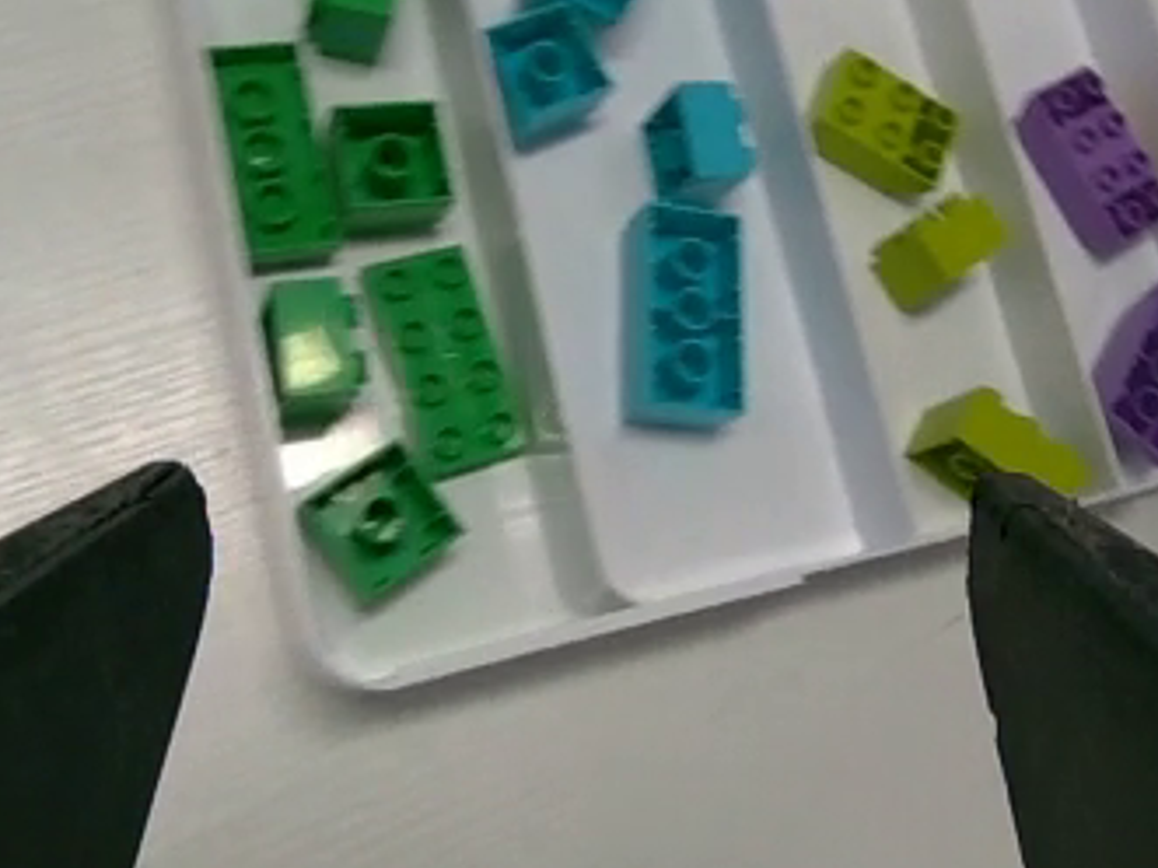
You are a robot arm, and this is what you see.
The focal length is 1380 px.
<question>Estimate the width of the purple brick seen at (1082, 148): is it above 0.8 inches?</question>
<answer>Yes</answer>
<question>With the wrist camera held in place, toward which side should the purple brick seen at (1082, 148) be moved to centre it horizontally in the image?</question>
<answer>Left</answer>
